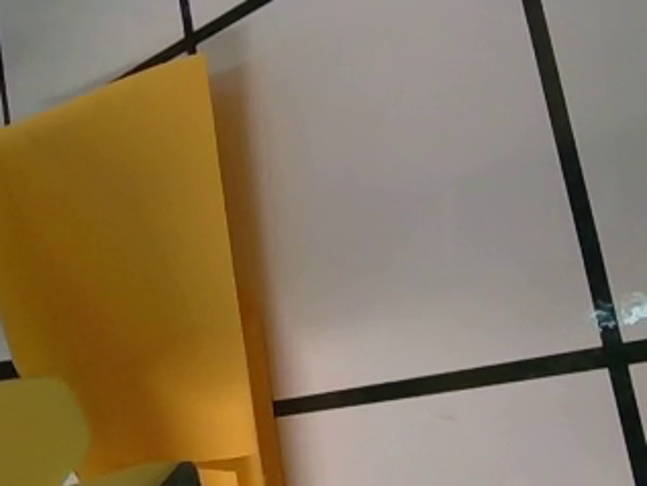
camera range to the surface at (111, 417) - 22.7cm.
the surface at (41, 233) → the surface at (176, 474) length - 16.4cm.
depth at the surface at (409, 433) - 17.5cm.
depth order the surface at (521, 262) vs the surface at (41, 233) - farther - The surface at (41, 233).
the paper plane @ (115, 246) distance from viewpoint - 22.3cm.
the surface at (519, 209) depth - 15.5cm.
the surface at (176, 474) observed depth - 9.0cm.
